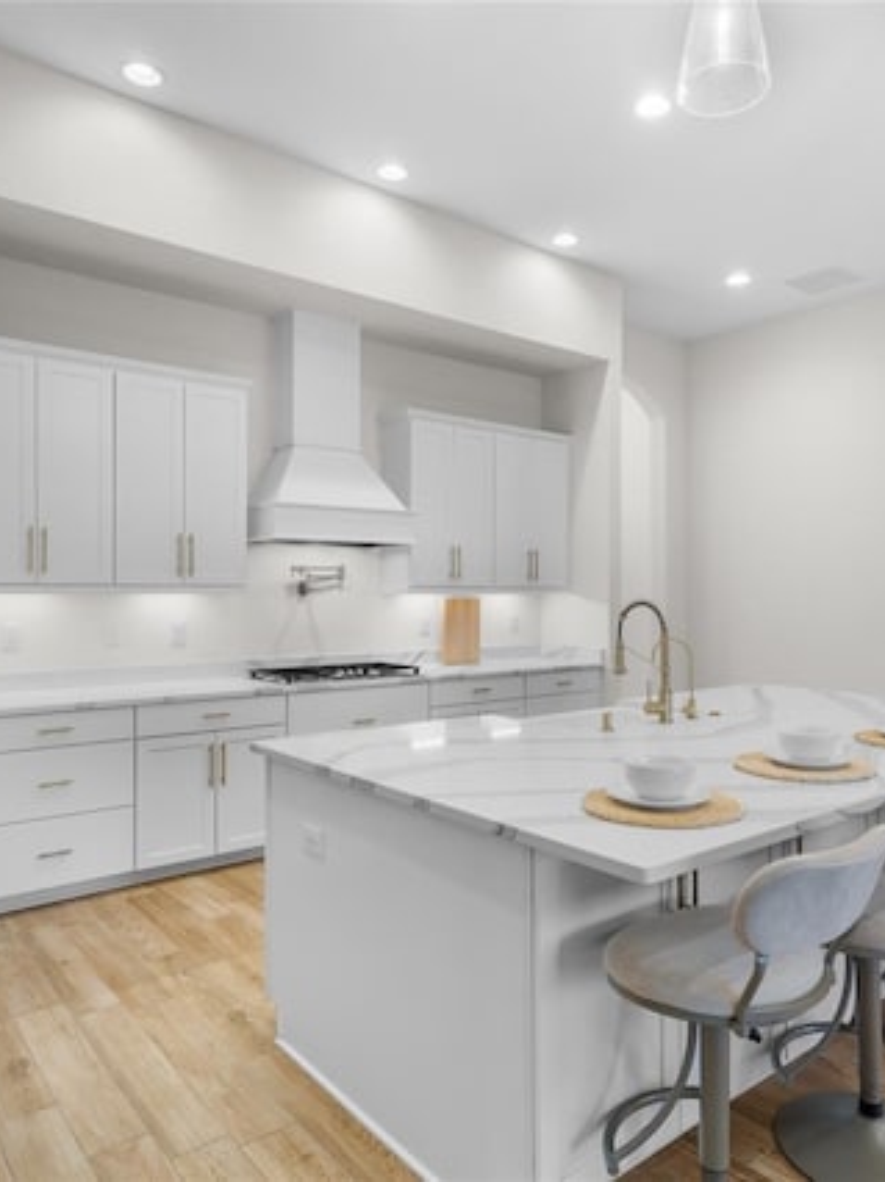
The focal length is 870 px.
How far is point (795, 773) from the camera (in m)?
2.16
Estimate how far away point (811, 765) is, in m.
2.23
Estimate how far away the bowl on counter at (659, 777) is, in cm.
181.7
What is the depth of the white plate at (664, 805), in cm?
183.4
